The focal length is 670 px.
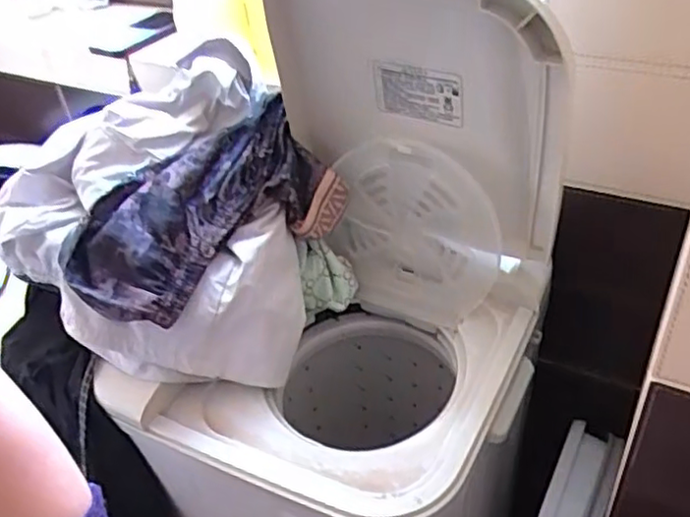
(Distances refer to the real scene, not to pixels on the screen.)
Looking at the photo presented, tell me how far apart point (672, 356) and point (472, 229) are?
0.256 meters

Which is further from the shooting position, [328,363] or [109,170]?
[328,363]

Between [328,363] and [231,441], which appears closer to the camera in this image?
[231,441]

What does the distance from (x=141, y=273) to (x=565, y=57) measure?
429mm

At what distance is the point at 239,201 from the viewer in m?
0.718

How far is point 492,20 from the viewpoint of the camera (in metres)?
0.569

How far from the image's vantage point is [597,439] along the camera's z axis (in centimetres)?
94.1

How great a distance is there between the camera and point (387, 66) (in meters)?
0.697

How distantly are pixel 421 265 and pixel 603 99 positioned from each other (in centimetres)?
26.4

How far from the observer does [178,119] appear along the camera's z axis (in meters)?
0.744

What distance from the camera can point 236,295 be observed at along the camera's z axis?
67.3 centimetres

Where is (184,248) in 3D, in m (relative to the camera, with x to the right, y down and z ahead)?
(-0.162, -0.010, 0.670)

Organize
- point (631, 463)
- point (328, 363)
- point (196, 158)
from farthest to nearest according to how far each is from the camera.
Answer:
point (328, 363) > point (196, 158) > point (631, 463)

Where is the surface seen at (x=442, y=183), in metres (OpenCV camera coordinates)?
(0.103, -0.079, 0.702)

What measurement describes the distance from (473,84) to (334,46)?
161mm

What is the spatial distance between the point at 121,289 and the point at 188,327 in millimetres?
75

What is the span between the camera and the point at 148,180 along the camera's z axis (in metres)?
0.689

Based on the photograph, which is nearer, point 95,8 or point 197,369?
point 197,369

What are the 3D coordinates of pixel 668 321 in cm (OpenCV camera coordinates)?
(25.0, 4.9, 51.4)

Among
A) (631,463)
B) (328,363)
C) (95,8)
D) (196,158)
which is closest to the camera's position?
(631,463)

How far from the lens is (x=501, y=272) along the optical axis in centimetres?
74.8

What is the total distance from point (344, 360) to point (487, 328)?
0.239m

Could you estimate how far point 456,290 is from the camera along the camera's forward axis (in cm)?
76.6
